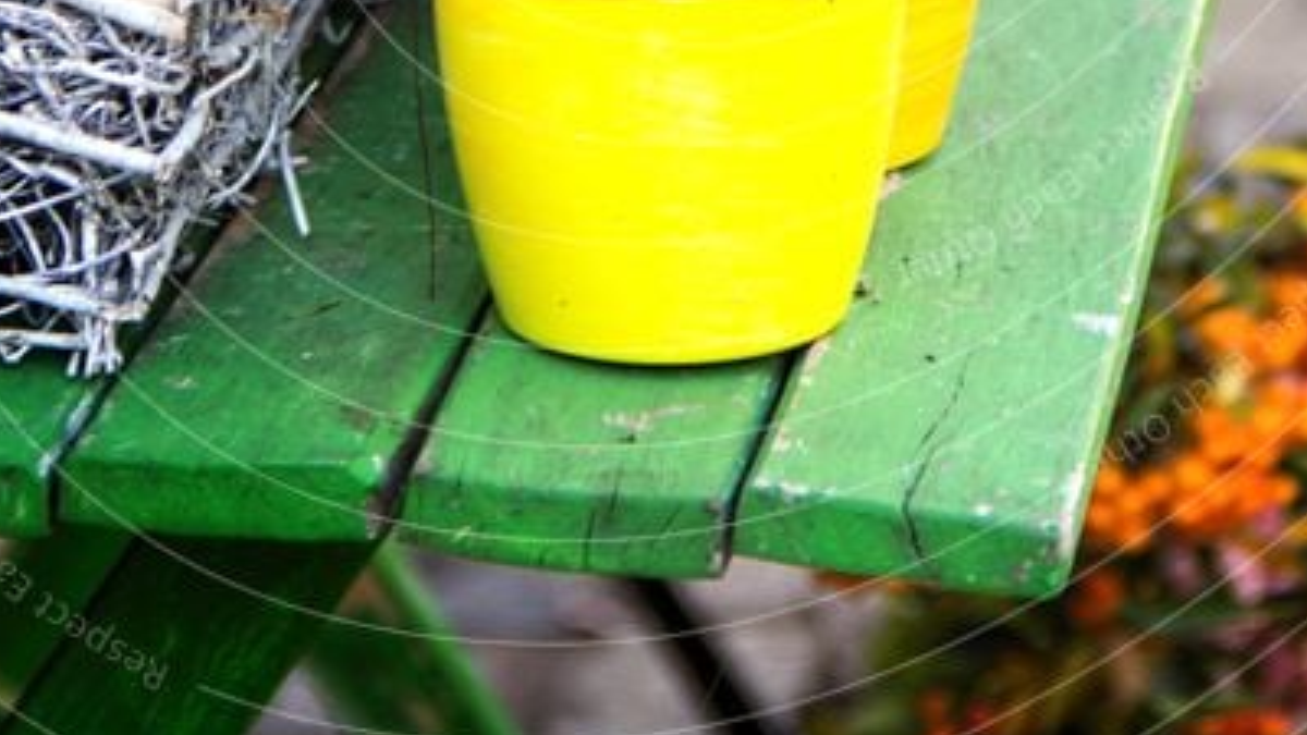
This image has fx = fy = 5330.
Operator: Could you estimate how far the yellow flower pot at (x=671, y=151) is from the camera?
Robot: Approximately 1.39 m
